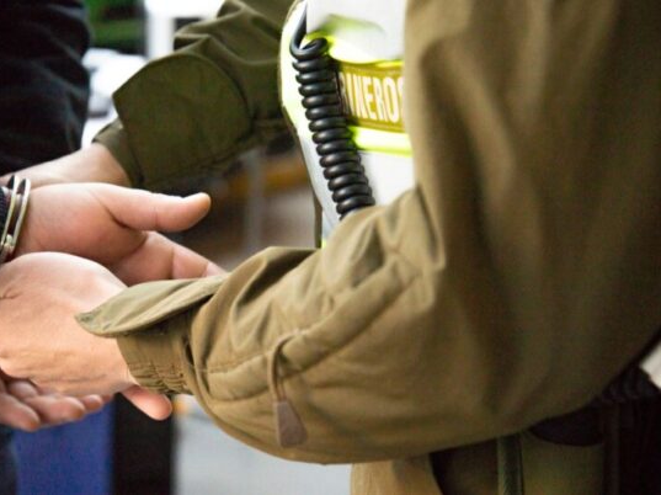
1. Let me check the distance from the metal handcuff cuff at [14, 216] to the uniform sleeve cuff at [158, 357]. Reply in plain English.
My estimate is 0.30 metres.
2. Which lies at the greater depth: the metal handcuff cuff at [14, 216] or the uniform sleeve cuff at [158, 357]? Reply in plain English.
The farther one is the metal handcuff cuff.
